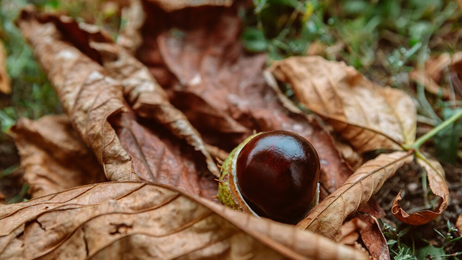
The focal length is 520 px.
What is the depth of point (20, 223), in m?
0.181
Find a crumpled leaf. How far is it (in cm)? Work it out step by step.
Position in the image: (111, 111)
Edge pixels: (21, 15), (207, 196)
Apparent span = √((207 − 21)² + (196 − 15)²) = 260 px
Real span ≈ 11.2 cm
Distance = focal length × real span ÷ apparent span = 520 × 11.2 ÷ 260 = 22.4 cm
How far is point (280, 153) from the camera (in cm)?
18.7
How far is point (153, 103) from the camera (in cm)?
23.0
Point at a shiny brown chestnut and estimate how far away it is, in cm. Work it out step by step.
Position in the image: (272, 176)
Edge pixels: (221, 182), (318, 171)
Apparent span = √((318 − 221)² + (182 − 171)²) = 98 px
Real span ≈ 3.6 cm
Distance = focal length × real span ÷ apparent span = 520 × 3.6 ÷ 98 = 19.1 cm
